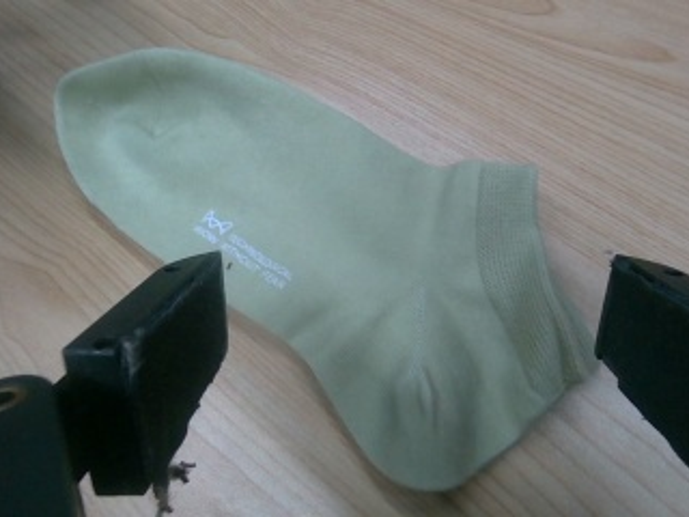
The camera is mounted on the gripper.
Report the depth value at the spot at <601, 212>. (in centimetres) Roughly is fine.
roughly 16 centimetres
How far does the camera sit from the spot at <78, 233>? (in centimetres) Roughly is fine.
roughly 18 centimetres
If I'm looking through this camera, how far away is the spot at <149, 462>? (in centimetres) Roughly is fine.
roughly 7 centimetres
How far is the spot at <515, 270> from where the picture was taken? (in centimetres) Roughly is fine.
roughly 13 centimetres
Is the spot at <584, 115> more distant from the camera than 12 centimetres? True or false?
true
I want to know how far the spot at <666, 136> is from the camera. (in centimetres) Roughly is fine.
roughly 16 centimetres
Please give distance of the spot at <515, 270> from the spot at <601, 212>. (in centimetres) Roughly is fine.
roughly 5 centimetres
Range to the spot at <80, 266>? (in centimetres) Roughly is fine.
roughly 17 centimetres
